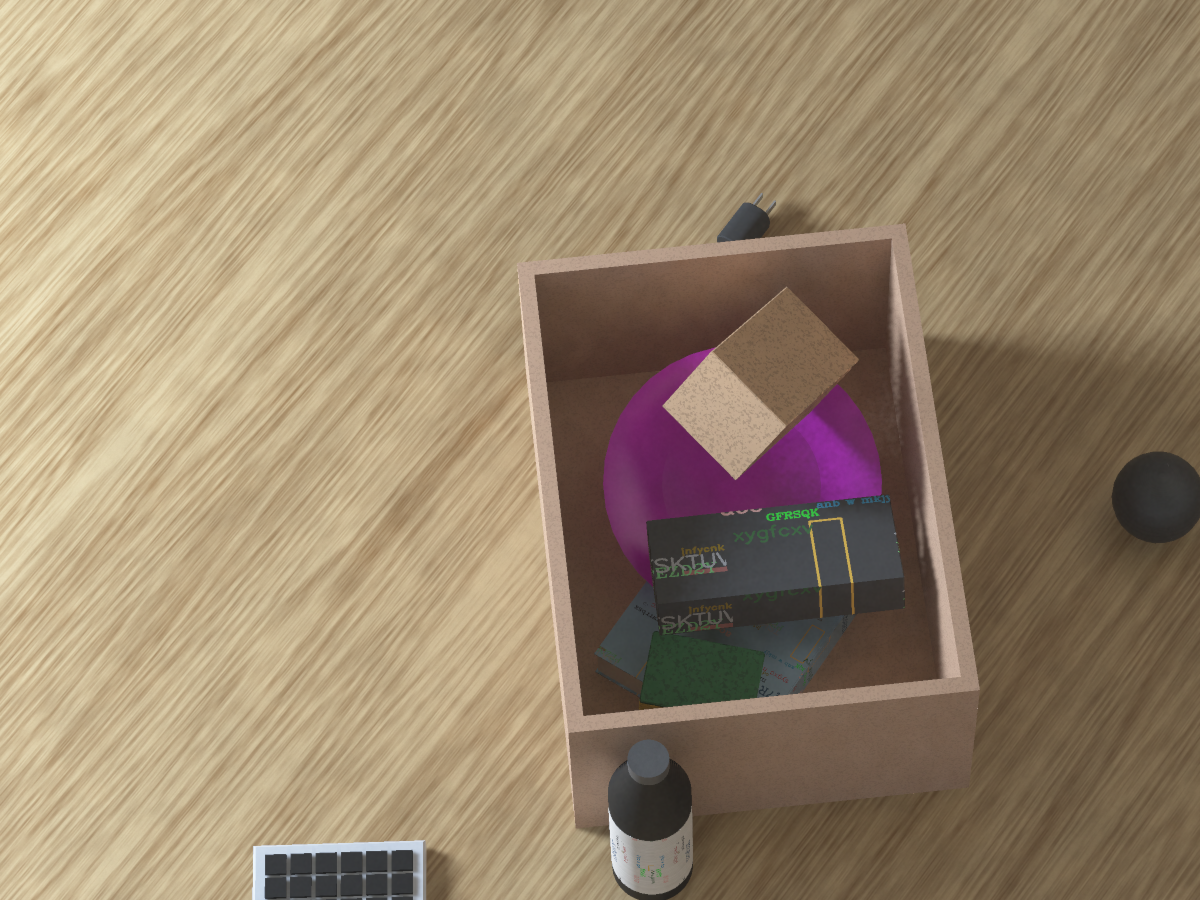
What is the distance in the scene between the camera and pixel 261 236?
3.62m

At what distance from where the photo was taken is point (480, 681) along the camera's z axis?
3.42 m

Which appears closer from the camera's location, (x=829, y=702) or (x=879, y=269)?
(x=829, y=702)

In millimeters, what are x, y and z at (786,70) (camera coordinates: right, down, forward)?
(155, -315, 3688)

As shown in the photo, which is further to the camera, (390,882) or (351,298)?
(351,298)

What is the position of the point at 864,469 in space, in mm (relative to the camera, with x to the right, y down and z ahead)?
(204, 15, 3429)

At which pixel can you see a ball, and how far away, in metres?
[1157, 497], 3.410 metres

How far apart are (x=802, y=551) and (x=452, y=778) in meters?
0.32

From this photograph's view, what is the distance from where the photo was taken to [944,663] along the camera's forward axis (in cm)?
333.7

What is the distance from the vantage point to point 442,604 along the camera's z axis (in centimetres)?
345.7

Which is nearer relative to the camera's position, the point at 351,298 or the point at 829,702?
the point at 829,702

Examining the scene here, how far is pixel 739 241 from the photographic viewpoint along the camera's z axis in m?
3.41

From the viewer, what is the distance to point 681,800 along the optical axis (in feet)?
10.55

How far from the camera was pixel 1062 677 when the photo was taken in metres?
3.41

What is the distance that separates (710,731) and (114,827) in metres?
0.48

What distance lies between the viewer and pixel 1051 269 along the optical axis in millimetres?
3589

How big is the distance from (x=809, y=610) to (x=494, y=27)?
0.66 metres

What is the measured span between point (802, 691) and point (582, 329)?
0.34m

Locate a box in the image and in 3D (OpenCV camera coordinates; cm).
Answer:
(760,382), at (12.0, -5.0, 331.6)
